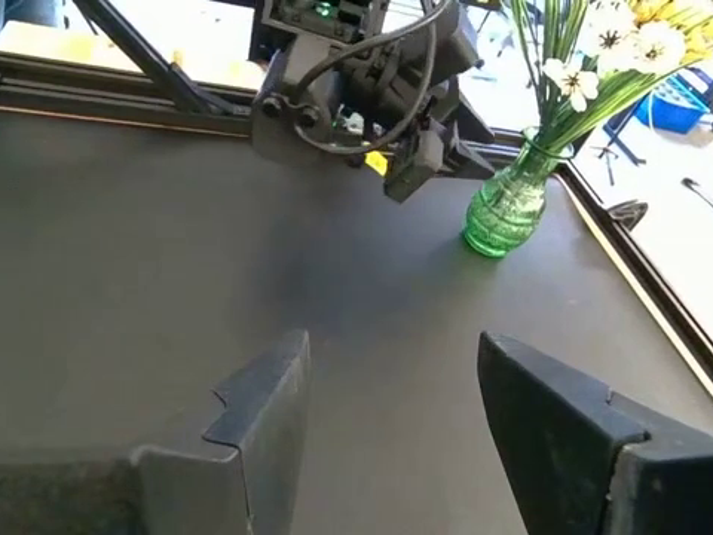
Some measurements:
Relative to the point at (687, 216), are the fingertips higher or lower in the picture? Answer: In the picture, the fingertips appear lower than the point at (687, 216).
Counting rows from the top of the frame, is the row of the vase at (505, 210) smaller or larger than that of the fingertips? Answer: The row number is smaller for the vase at (505, 210).
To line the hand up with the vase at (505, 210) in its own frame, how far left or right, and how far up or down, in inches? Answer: Move the gripper 5.4 in to the right and 2.5 in down.
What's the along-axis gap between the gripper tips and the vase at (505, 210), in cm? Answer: 39.4 cm along the approach axis.
